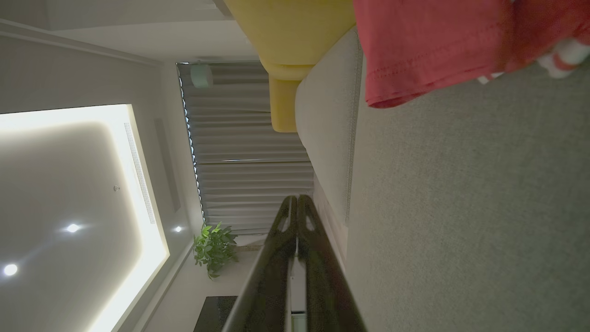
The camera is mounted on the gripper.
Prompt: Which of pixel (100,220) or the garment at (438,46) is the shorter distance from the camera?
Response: garment at (438,46)

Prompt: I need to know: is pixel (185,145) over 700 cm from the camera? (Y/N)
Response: N

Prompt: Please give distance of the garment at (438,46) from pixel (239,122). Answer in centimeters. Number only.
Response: 370.9

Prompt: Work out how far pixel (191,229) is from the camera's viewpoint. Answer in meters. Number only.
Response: 4.186

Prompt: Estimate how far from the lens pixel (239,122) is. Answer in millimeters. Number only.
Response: 3582

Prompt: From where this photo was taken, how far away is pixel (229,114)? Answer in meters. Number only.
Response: 3.535

